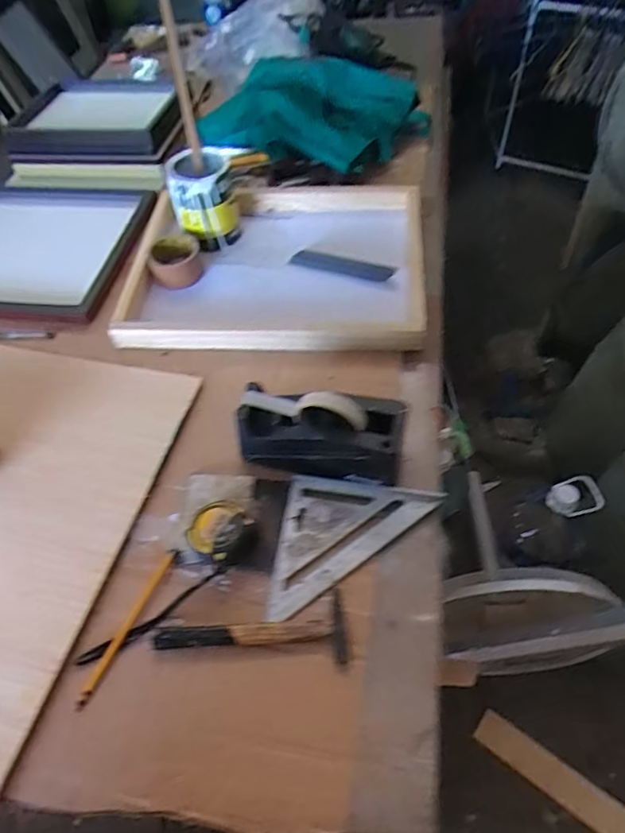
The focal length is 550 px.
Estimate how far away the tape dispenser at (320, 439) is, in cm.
68.0
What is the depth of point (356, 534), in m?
0.655
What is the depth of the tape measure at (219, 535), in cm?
64.5
